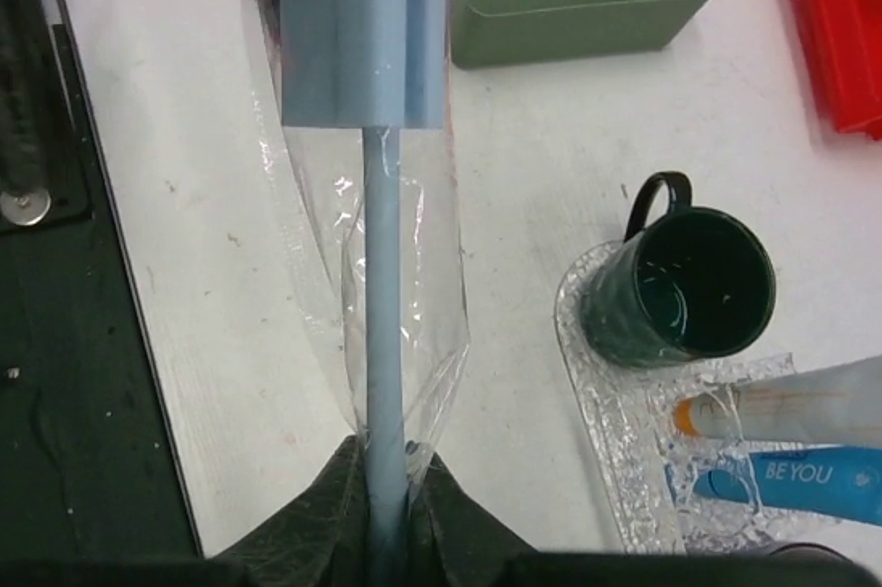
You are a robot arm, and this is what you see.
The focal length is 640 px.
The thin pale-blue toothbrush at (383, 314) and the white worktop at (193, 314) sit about 327 millimetres from each other.
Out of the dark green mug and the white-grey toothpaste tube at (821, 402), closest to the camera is the white-grey toothpaste tube.
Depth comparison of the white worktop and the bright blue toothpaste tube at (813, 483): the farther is the white worktop.
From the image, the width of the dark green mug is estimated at 95 millimetres.
